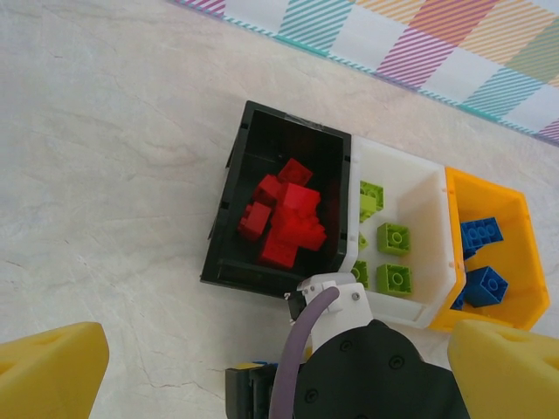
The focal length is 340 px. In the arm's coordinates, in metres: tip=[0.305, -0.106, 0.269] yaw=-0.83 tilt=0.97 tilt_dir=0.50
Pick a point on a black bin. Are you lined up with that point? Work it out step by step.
Black bin: at (272, 135)
Spot straight below the gripper: (184, 372)
Error right in the image: about 0.064 m
Error up in the image: about 0.237 m
Image right, in the arm's axes = (cos(yaw), sin(yaw)) = (cos(-0.83), sin(-0.83)) = (0.675, -0.738)
Image up, in the arm's axes = (-sin(yaw), cos(yaw)) = (0.738, 0.675)
Move = error right * image right + error up * image up = 0.064 * (0.675, -0.738) + 0.237 * (0.738, 0.675) = (0.218, 0.113) m
Goal = tip + move = (0.305, -0.106) + (0.218, 0.113) = (0.523, 0.007) m
Length of the move = sqrt(0.218^2 + 0.113^2) = 0.246 m
Lined up (within 0.02 m)? 0.246 >= 0.02, so no
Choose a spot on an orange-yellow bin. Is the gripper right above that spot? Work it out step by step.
Orange-yellow bin: at (476, 198)
Spot straight below the gripper: (184, 372)
Error right in the image: about 0.328 m
Error up in the image: about 0.196 m
Image right, in the arm's axes = (cos(yaw), sin(yaw)) = (cos(-0.83), sin(-0.83)) = (0.675, -0.738)
Image up, in the arm's axes = (-sin(yaw), cos(yaw)) = (0.738, 0.675)
Move = error right * image right + error up * image up = 0.328 * (0.675, -0.738) + 0.196 * (0.738, 0.675) = (0.366, -0.110) m
Goal = tip + move = (0.305, -0.106) + (0.366, -0.110) = (0.671, -0.216) m
Length of the move = sqrt(0.366^2 + (-0.110)^2) = 0.382 m
Lined up (within 0.02 m)? 0.382 >= 0.02, so no
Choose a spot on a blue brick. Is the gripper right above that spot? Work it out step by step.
Blue brick: at (486, 287)
Spot straight below the gripper: (184, 372)
Error right in the image: about 0.324 m
Error up in the image: about 0.087 m
Image right, in the arm's axes = (cos(yaw), sin(yaw)) = (cos(-0.83), sin(-0.83)) = (0.675, -0.738)
Image up, in the arm's axes = (-sin(yaw), cos(yaw)) = (0.738, 0.675)
Move = error right * image right + error up * image up = 0.324 * (0.675, -0.738) + 0.087 * (0.738, 0.675) = (0.283, -0.180) m
Goal = tip + move = (0.305, -0.106) + (0.283, -0.180) = (0.588, -0.286) m
Length of the move = sqrt(0.283^2 + (-0.180)^2) = 0.335 m
Lined up (within 0.02 m)? 0.335 >= 0.02, so no
